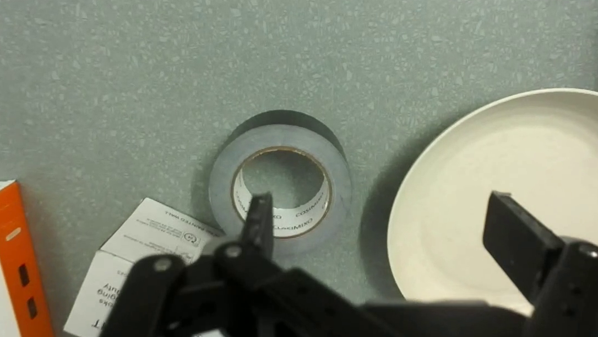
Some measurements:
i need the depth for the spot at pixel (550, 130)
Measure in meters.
roughly 0.351 meters
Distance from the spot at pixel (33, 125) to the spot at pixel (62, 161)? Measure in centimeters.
roughly 3.9 centimeters
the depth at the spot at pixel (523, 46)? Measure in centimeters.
roughly 33.2 centimeters
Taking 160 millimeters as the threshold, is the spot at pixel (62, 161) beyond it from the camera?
yes
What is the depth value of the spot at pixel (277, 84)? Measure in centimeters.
roughly 34.4 centimeters
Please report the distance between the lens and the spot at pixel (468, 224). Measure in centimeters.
roughly 38.5 centimeters
